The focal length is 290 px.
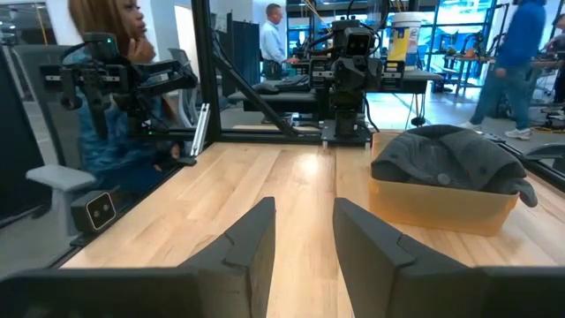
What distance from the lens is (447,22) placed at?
4281 mm

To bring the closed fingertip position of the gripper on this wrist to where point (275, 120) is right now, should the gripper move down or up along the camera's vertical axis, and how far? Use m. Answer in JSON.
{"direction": "up", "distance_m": 0.127}

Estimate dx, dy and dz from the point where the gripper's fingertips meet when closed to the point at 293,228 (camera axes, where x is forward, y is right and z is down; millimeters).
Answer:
(304, 7, 79)

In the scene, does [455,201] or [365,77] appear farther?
[365,77]

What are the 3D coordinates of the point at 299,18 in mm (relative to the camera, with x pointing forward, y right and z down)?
(4127, 269, -2062)

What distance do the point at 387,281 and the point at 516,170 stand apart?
39.2 centimetres

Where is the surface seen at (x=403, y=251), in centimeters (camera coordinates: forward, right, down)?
(6.6, 2.8, 2.1)

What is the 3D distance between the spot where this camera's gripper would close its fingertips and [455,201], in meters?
0.337

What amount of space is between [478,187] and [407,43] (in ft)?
2.953

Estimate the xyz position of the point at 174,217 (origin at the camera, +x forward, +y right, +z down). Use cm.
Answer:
(44.4, -16.6, 8.9)

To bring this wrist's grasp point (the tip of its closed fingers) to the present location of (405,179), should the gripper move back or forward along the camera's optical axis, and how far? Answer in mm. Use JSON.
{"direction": "forward", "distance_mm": 300}

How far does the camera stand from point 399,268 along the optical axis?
61 millimetres

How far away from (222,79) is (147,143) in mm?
300

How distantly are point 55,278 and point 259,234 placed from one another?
0.045 m

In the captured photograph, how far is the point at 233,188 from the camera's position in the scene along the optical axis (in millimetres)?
533

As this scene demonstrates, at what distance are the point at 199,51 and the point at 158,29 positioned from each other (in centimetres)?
403.9

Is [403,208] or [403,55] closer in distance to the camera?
[403,208]

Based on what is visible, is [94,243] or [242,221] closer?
[242,221]

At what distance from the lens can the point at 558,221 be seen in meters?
0.414

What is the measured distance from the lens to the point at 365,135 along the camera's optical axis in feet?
2.460

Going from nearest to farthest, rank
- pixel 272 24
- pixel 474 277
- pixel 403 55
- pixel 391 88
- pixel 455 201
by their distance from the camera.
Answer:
pixel 474 277, pixel 455 201, pixel 391 88, pixel 403 55, pixel 272 24

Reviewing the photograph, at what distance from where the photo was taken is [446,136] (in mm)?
443

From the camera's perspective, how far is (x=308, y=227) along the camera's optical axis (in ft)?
1.360

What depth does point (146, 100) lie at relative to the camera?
2.603ft

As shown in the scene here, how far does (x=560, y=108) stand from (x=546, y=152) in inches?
167.79

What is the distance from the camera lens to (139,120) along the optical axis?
2.691ft

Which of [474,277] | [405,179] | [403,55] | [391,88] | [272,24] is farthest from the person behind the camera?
[272,24]
